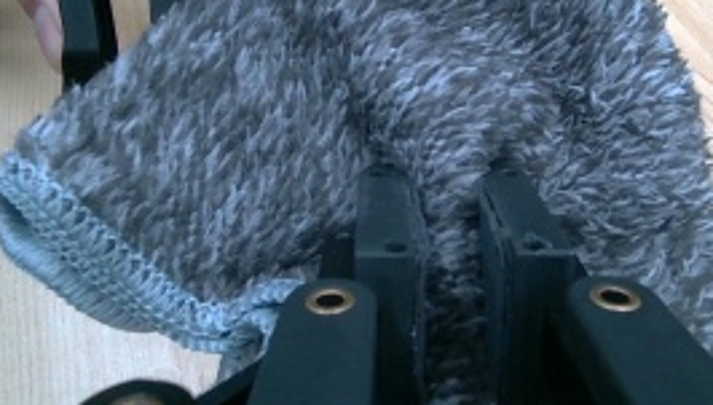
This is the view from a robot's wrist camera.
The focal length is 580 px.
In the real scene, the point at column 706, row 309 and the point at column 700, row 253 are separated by 1.2 centimeters, point to point.
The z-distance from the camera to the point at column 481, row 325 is 9.0 centimeters.
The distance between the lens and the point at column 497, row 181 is 9.4 centimeters.
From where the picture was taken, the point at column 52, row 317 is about 21.1 centimeters away.
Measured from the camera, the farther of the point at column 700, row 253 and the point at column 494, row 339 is the point at column 700, row 253.
